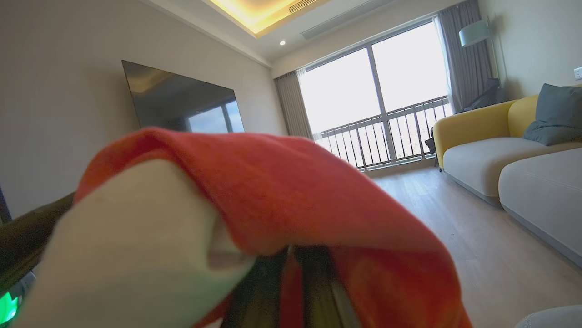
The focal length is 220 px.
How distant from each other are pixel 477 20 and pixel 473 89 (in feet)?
2.729

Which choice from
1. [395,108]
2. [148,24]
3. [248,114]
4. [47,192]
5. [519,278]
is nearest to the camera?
[519,278]

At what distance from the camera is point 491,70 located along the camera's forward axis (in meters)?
2.633

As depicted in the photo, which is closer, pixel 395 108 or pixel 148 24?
pixel 148 24

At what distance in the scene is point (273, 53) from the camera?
3516mm

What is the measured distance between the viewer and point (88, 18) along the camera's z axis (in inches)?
53.98

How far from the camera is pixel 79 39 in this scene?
4.281ft

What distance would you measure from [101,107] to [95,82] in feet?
0.533

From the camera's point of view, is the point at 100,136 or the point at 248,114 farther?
the point at 248,114

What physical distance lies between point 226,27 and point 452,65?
283.0cm

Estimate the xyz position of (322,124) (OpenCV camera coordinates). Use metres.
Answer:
(0.531, -0.656, 3.764)

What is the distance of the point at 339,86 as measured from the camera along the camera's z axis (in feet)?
11.664

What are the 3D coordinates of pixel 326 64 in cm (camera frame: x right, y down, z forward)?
(57.4, -158.2, 358.6)

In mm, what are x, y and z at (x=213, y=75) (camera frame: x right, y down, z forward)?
(-818, -931, 2369)

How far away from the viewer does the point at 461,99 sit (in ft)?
9.252

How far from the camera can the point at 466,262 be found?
1043mm

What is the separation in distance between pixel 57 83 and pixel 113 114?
0.302 metres

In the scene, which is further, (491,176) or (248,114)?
(248,114)

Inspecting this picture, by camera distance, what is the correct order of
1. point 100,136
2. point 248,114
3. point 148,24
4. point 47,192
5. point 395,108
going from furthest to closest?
point 395,108
point 248,114
point 148,24
point 100,136
point 47,192

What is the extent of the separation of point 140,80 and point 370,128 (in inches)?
118.03

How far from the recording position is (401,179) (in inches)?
115.25

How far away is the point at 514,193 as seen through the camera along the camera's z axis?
111.4 centimetres

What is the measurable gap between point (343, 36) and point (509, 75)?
204.1cm
